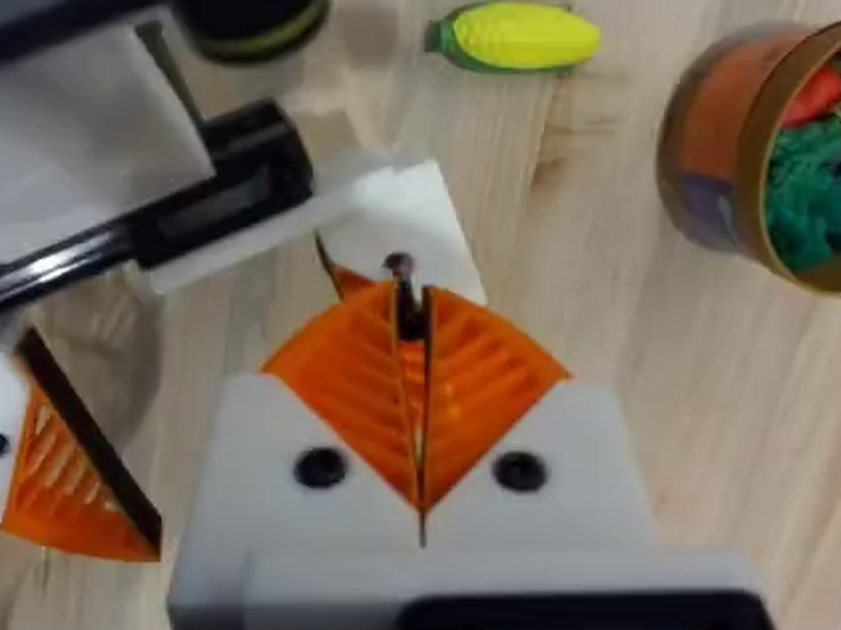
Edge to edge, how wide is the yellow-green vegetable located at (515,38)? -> That'd be about 3.4cm.
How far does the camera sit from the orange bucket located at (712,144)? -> Roughly 37.7cm.
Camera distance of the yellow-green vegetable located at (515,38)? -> The camera is 35.9cm from the yellow-green vegetable located at (515,38).
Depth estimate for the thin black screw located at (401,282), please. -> I'd say 19.1cm.
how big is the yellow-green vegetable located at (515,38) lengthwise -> Around 8.9cm, longest side.
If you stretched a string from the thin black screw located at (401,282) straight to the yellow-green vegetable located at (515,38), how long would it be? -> Approximately 21.3cm.
